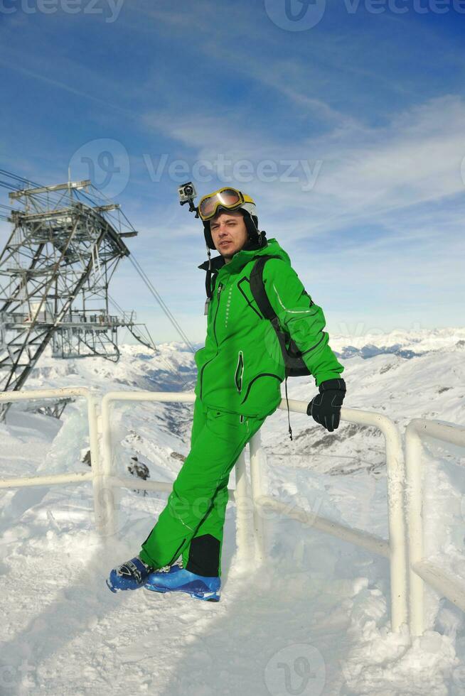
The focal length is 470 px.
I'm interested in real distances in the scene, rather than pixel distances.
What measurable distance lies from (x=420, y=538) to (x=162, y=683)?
1256mm

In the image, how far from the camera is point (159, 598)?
104 inches

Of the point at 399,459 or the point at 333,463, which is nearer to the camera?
the point at 399,459

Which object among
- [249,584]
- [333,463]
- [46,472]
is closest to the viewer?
[249,584]

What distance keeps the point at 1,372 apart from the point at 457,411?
80.1 ft

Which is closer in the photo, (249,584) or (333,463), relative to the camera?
(249,584)

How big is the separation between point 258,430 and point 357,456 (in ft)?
109

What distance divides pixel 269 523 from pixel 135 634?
1047mm

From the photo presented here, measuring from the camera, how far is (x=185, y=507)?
2641 millimetres

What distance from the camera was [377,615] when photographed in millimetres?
2252

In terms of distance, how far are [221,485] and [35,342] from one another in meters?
16.1

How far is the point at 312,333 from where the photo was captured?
2.33 m

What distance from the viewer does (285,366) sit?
250 cm

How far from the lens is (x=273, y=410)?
256 cm

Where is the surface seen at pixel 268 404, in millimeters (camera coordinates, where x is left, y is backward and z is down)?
(-194, -2521, 306)

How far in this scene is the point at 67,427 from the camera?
1141cm

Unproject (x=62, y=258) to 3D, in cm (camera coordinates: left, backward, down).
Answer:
(649, -1775, -340)

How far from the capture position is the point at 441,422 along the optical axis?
1826 millimetres

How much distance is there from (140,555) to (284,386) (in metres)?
1.31

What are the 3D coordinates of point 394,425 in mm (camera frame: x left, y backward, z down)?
(-719, -2062, 341)

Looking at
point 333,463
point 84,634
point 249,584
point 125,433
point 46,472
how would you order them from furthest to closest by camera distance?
point 333,463 > point 46,472 > point 125,433 > point 249,584 > point 84,634

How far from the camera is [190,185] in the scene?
3.07 meters

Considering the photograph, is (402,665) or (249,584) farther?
(249,584)
